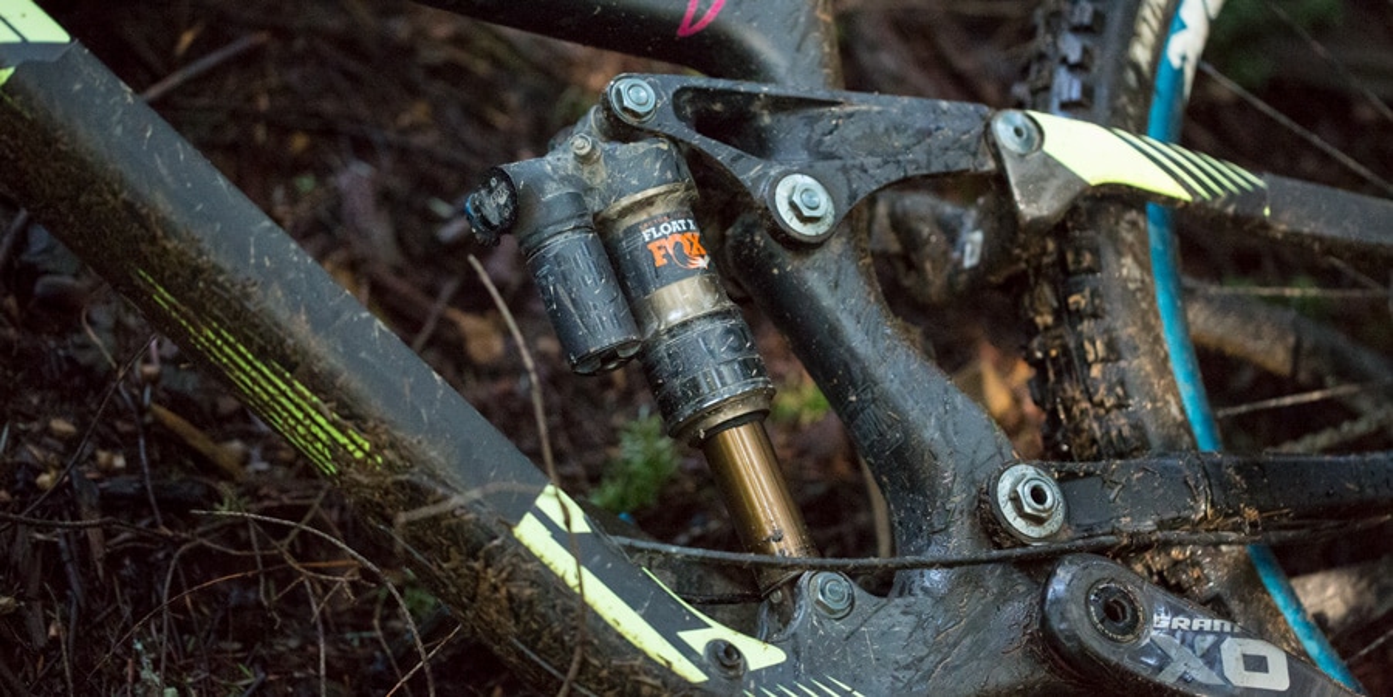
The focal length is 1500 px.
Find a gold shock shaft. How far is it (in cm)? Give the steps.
Position in the image: (756, 491)
Edge pixels: (723, 429), (790, 555)
Apparent size = sqrt((790 - 723)^2 + (555 - 429)^2) = 143 px
Real size: about 5.7 cm
Depth = focal length * real size / apparent size = 1500 * 5.7 / 143 = 59.8 cm
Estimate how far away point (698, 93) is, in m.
0.63
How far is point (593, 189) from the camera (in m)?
0.60
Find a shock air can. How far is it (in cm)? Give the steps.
Position in the image: (680, 301)
Edge pixels: (627, 146), (723, 428)
Apparent size = sqrt((723 - 627)^2 + (428 - 146)^2) = 298 px
Real size: about 11.9 cm
Depth = focal length * real size / apparent size = 1500 * 11.9 / 298 = 59.9 cm
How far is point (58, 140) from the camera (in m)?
0.53
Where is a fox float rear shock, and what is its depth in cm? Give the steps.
Position in the image: (647, 307)
Edge pixels: (548, 155), (811, 555)
Apparent size = sqrt((811 - 548)^2 + (555 - 155)^2) = 479 px
Real size: about 19.0 cm
Depth = focal length * real size / apparent size = 1500 * 19.0 / 479 = 59.5 cm
